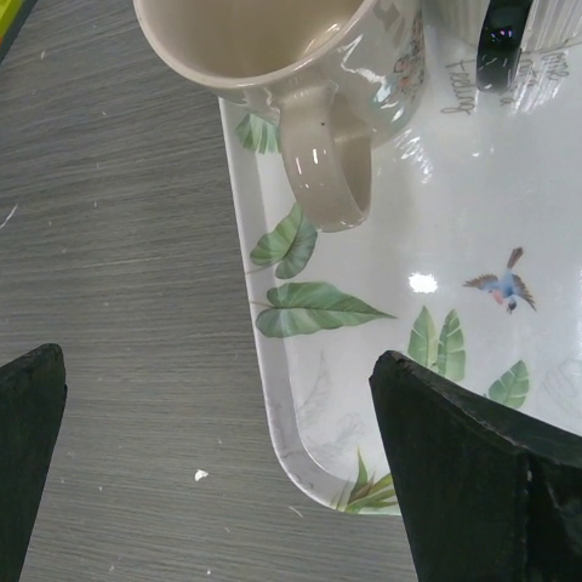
gripper lateral delta to the cream mug seen at (314, 61) = Right: 0.03 m
forward gap from the jaw tips along the gripper's axis to the leaf-patterned tray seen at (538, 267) = 0.09 m
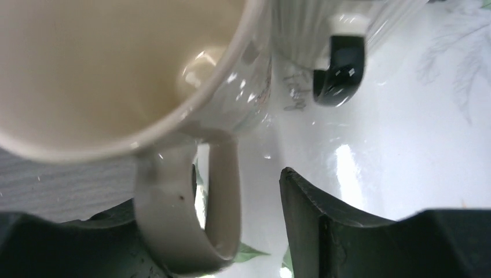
gripper lateral delta to the cream mug seen at (135, 77) = Left: 0.05 m
forward gap from the jaw tips along the gripper's axis to the cream mug seen at (135, 77) = 0.03 m
